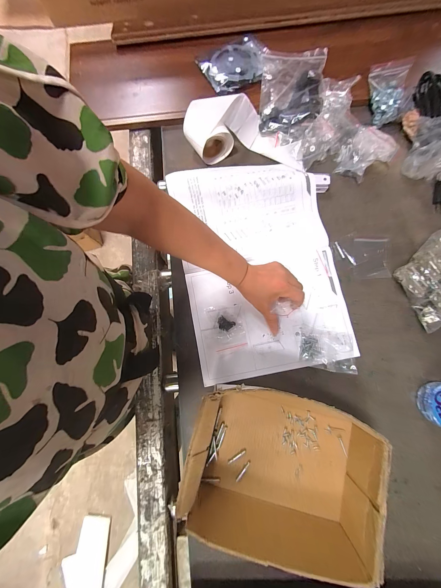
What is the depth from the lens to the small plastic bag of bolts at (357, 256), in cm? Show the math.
Edge pixels: (331, 250), (388, 250)
Real size across the view ≈ 10.9 cm
Size in pixels = 388 − 331 = 57 px
Focal length ≈ 230 px
Depth = focal length × real size ÷ size in pixels = 230 × 10.9 ÷ 57 = 44.0 cm
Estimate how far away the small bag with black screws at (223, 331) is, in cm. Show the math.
Edge pixels: (225, 307), (224, 351)
Real size across the view ≈ 7.9 cm
Size in pixels = √((225 − 224)² + (351 − 307)²) = 44 px
Depth = focal length × real size ÷ size in pixels = 230 × 7.9 ÷ 44 = 41.3 cm
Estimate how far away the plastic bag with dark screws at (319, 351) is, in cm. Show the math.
Edge pixels: (299, 351), (354, 358)
Real size across the view ≈ 9.6 cm
Size in pixels = √((354 − 299)² + (358 − 351)²) = 55 px
Depth = focal length × real size ÷ size in pixels = 230 × 9.6 ÷ 55 = 40.1 cm
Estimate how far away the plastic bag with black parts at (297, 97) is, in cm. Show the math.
Edge pixels: (286, 53), (287, 135)
Real size across the view ≈ 16.9 cm
Size in pixels = √((287 − 286)² + (135 − 53)²) = 82 px
Depth = focal length × real size ÷ size in pixels = 230 × 16.9 ÷ 82 = 47.4 cm
